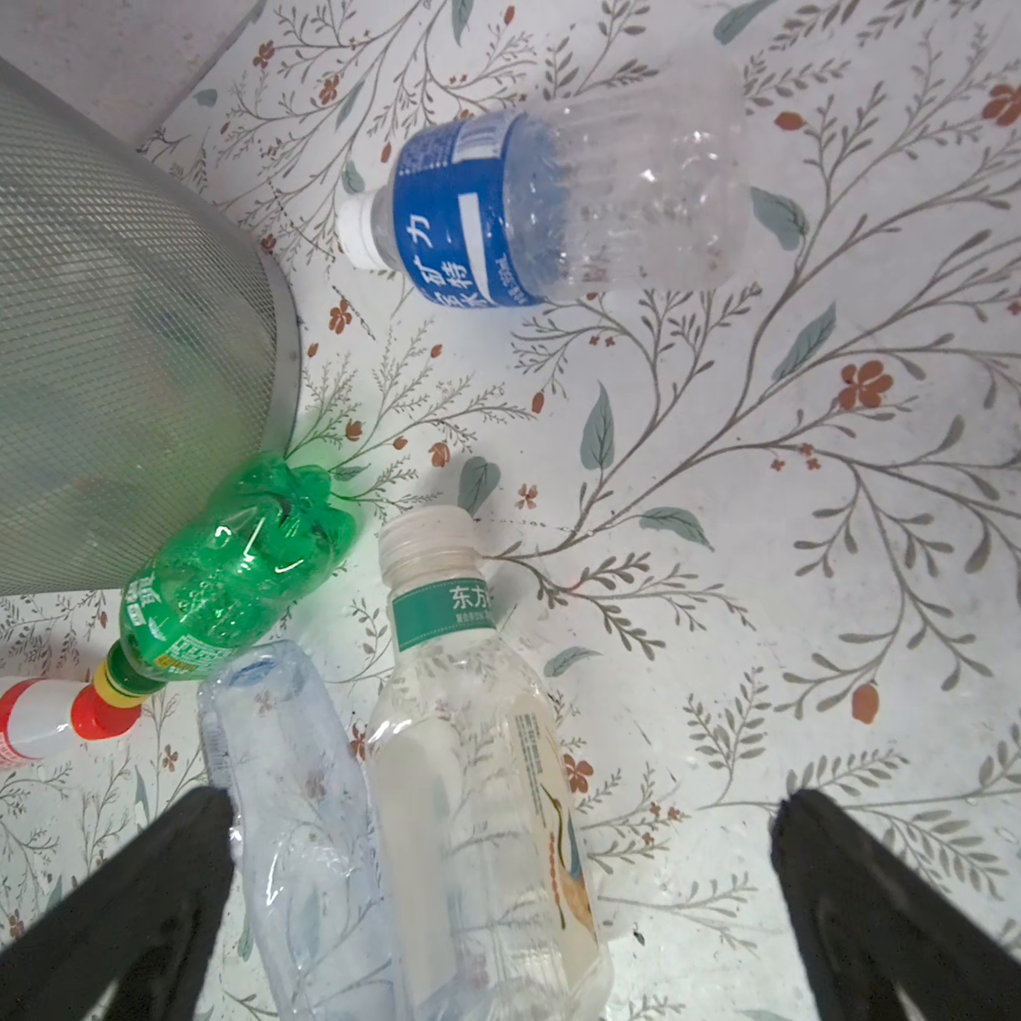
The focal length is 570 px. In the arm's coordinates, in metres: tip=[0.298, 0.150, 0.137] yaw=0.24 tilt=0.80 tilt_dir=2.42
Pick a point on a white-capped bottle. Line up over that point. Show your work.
White-capped bottle: at (471, 789)
Going straight down, the gripper lands at: (689, 709)
Gap right in the image ≈ -0.056 m
Gap up in the image ≈ -0.020 m
Image right, in the arm's axes = (cos(yaw), sin(yaw)) = (cos(0.24), sin(0.24)) = (0.971, 0.238)
Image up, in the arm's axes = (-sin(yaw), cos(yaw)) = (-0.238, 0.971)
Move = gap right × image right + gap up × image up = -0.056 × (0.971, 0.238) + (-0.020) × (-0.238, 0.971) = (-0.050, -0.033) m
Goal = tip + move = (0.298, 0.150) + (-0.050, -0.033) = (0.248, 0.117) m
Distance to move = √((-0.050)² + (-0.033)²) = 0.060 m
Lined up before moving (within 0.02 m)? 0.060 ≥ 0.02, so no
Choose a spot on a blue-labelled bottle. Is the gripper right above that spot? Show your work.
Blue-labelled bottle: at (561, 200)
Going straight down, the gripper lands at: (689, 709)
Gap right in the image ≈ -0.021 m
Gap up in the image ≈ 0.155 m
Image right, in the arm's axes = (cos(yaw), sin(yaw)) = (cos(0.24), sin(0.24)) = (0.971, 0.238)
Image up, in the arm's axes = (-sin(yaw), cos(yaw)) = (-0.238, 0.971)
Move = gap right × image right + gap up × image up = -0.021 × (0.971, 0.238) + 0.155 × (-0.238, 0.971) = (-0.057, 0.146) m
Goal = tip + move = (0.298, 0.150) + (-0.057, 0.146) = (0.241, 0.296) m
Distance to move = √((-0.057)² + 0.146²) = 0.157 m
Lined up (within 0.02 m)? 0.157 ≥ 0.02, so no
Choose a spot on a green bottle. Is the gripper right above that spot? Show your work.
Green bottle: at (244, 561)
Going straight down, the gripper lands at: (689, 709)
Gap right in the image ≈ -0.175 m
Gap up in the image ≈ 0.049 m
Image right, in the arm's axes = (cos(yaw), sin(yaw)) = (cos(0.24), sin(0.24)) = (0.971, 0.238)
Image up, in the arm's axes = (-sin(yaw), cos(yaw)) = (-0.238, 0.971)
Move = gap right × image right + gap up × image up = -0.175 × (0.971, 0.238) + 0.049 × (-0.238, 0.971) = (-0.182, 0.006) m
Goal = tip + move = (0.298, 0.150) + (-0.182, 0.006) = (0.116, 0.156) m
Distance to move = √((-0.182)² + 0.006²) = 0.182 m
Lined up (within 0.02 m)? 0.182 ≥ 0.02, so no
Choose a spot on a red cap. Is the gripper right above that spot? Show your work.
Red cap: at (102, 721)
Going straight down, the gripper lands at: (689, 709)
Gap right in the image ≈ -0.325 m
Gap up in the image ≈ -0.032 m
Image right, in the arm's axes = (cos(yaw), sin(yaw)) = (cos(0.24), sin(0.24)) = (0.971, 0.238)
Image up, in the arm's axes = (-sin(yaw), cos(yaw)) = (-0.238, 0.971)
Move = gap right × image right + gap up × image up = -0.325 × (0.971, 0.238) + (-0.032) × (-0.238, 0.971) = (-0.308, -0.108) m
Goal = tip + move = (0.298, 0.150) + (-0.308, -0.108) = (-0.010, 0.042) m
Distance to move = √((-0.308)² + (-0.108)²) = 0.326 m
Lined up (within 0.02 m)? 0.326 ≥ 0.02, so no
